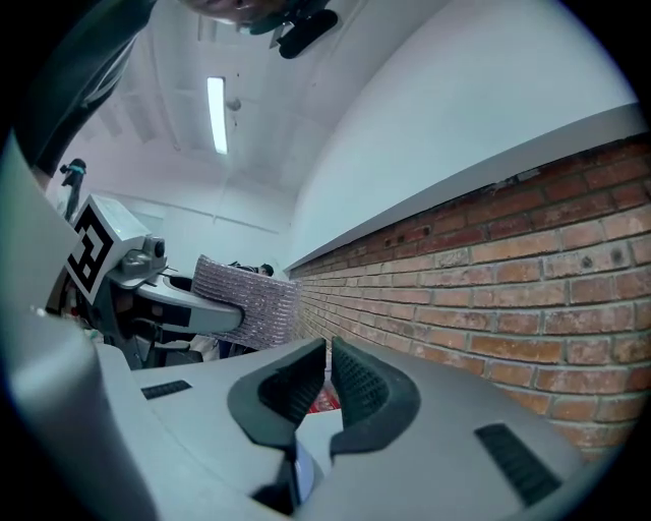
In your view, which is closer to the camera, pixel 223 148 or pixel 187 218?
pixel 223 148

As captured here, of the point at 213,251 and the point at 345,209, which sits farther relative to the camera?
the point at 213,251

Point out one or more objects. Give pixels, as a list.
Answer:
- scrubber (249, 298)

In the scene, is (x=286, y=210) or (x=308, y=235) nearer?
(x=308, y=235)

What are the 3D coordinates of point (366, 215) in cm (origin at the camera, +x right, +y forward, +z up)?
(17.0, 66.0, 20.8)

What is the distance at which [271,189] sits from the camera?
297.8cm

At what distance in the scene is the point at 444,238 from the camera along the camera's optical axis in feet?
1.474

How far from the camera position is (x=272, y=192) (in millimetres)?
3017

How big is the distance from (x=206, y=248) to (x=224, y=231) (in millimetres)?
450

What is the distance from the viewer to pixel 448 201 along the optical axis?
17.74 inches

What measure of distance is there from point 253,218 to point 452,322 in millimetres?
3214

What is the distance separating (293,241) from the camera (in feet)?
7.127

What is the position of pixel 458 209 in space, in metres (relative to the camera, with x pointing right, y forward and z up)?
(0.437, 0.413, 0.177)

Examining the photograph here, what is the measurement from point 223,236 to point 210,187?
1096 mm

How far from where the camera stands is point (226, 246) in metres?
2.521

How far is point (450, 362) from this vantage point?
1.038 feet

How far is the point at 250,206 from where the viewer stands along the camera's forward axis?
279.8cm

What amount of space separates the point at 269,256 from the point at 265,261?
0.100 meters
